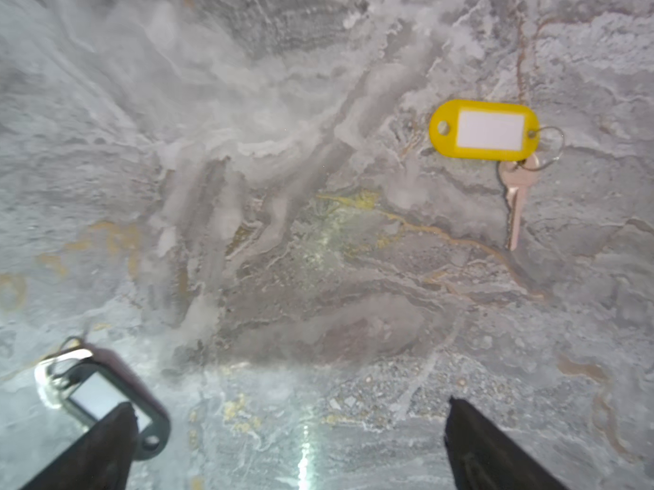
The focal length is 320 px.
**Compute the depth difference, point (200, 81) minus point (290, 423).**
-0.026 m

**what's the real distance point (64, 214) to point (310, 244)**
0.096 m

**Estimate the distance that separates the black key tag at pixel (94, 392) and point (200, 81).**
0.123 m

